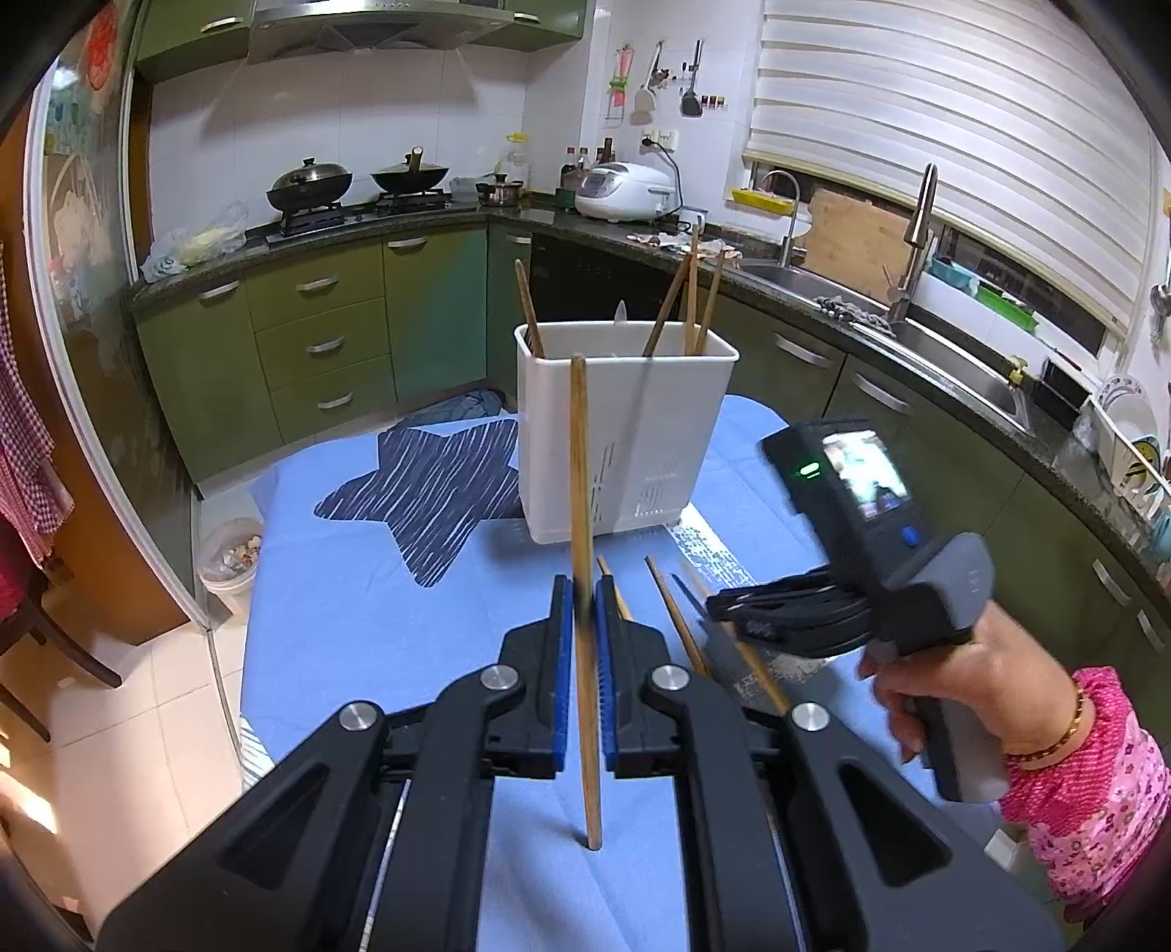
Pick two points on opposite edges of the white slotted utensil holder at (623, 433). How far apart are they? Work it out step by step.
Physical span ≈ 16.4 cm
Edge pixels: (625, 531), (626, 321)
Span in the image = sqrt((626 - 625)^2 + (531 - 321)^2) = 210 px
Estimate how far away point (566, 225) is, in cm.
118.5
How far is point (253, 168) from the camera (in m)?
1.070
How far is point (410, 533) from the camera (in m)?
0.345
